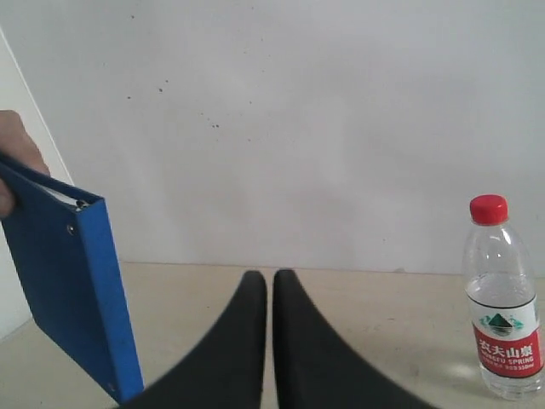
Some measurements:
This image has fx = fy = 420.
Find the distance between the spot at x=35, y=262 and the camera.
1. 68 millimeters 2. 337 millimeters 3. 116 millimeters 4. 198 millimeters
2

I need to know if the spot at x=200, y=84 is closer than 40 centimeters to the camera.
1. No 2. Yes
1

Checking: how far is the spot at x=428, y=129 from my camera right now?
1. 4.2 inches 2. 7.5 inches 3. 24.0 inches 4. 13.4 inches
3

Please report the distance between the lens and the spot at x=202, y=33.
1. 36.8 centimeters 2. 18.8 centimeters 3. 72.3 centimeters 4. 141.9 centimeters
3

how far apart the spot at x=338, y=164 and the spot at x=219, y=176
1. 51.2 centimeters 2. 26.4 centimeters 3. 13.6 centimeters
2

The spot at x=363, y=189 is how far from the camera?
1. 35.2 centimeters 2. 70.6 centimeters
2

